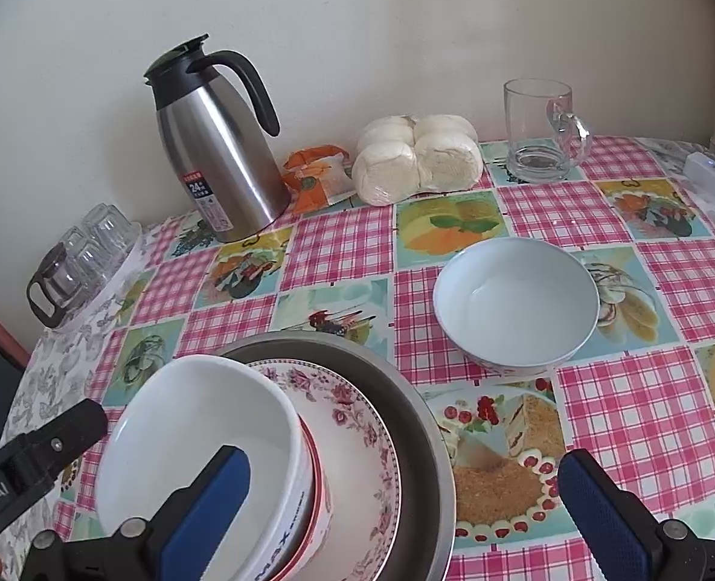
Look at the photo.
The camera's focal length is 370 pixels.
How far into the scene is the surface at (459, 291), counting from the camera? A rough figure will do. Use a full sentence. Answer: The picture puts the surface at (459, 291) at a depth of 27 cm.
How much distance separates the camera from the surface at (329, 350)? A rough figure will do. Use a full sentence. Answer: The camera sees the surface at (329, 350) at a depth of 24 cm.
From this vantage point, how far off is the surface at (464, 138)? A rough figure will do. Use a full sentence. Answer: Relative to the camera, the surface at (464, 138) sits at a depth of 38 cm.
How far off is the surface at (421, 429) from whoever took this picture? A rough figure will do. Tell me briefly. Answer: The surface at (421, 429) is at a depth of 19 cm.
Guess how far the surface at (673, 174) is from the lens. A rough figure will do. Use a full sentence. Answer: From where the picture was taken, the surface at (673, 174) is about 35 cm away.
